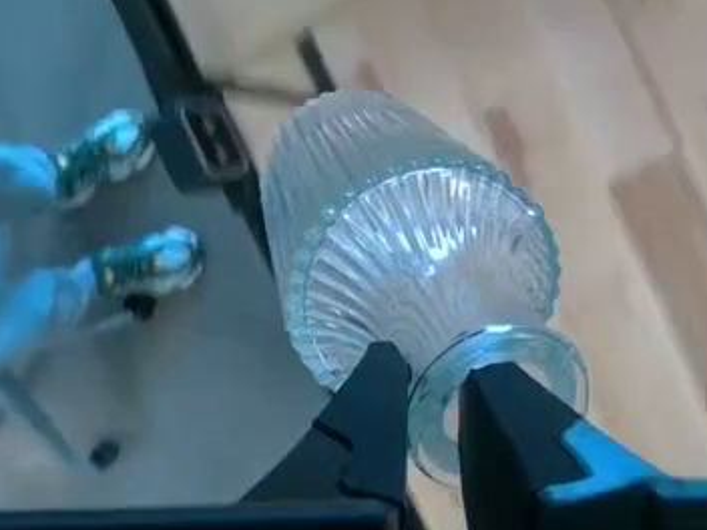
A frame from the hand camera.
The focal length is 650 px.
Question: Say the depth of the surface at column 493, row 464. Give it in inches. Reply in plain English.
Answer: Somewhere near 2.8 inches.

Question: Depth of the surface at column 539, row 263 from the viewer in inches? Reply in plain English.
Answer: It's roughly 5.2 inches from the lens.

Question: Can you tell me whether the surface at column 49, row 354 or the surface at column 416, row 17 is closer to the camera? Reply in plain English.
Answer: The surface at column 416, row 17 sits closer.

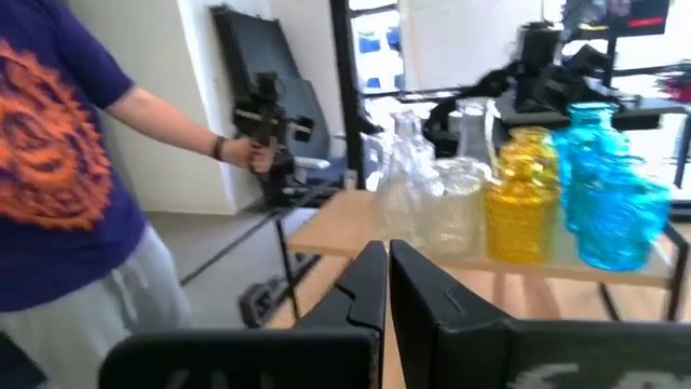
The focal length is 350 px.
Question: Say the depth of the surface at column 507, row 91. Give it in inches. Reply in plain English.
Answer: Somewhere near 27.4 inches.

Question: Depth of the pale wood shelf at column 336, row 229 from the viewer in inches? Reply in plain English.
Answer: It's roughly 18.0 inches from the lens.

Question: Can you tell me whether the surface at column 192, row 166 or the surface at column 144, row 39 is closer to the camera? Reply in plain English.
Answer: The surface at column 144, row 39 sits closer.

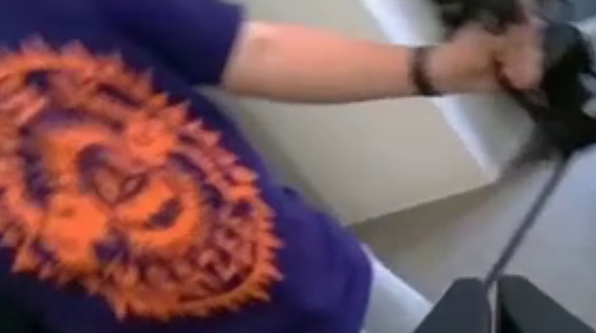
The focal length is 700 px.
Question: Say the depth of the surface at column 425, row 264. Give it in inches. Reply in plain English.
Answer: Somewhere near 126.5 inches.

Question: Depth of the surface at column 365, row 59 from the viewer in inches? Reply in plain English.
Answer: It's roughly 34.5 inches from the lens.

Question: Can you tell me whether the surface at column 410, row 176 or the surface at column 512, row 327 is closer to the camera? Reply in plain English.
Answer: The surface at column 512, row 327 sits closer.

